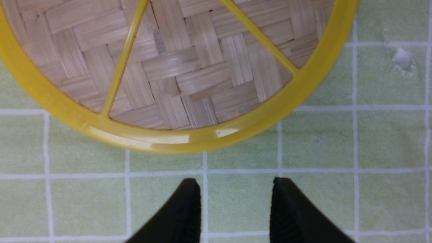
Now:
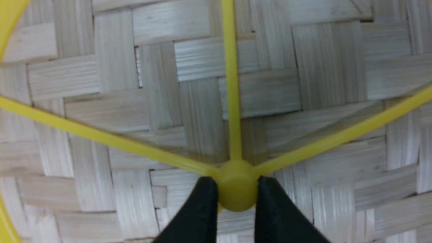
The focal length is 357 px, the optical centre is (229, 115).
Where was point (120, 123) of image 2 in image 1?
out of view
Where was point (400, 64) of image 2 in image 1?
out of view
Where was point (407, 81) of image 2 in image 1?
out of view
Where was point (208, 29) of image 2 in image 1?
out of view
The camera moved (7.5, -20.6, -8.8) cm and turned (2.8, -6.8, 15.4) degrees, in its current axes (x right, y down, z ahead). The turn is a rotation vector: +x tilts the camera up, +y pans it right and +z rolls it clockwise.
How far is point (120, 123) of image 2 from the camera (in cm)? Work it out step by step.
Same point in image 1: out of view, so can't triangulate
Estimated depth ~ 13.0 cm
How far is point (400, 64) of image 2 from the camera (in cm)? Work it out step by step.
Same point in image 1: out of view, so can't triangulate
Estimated depth ~ 13.1 cm
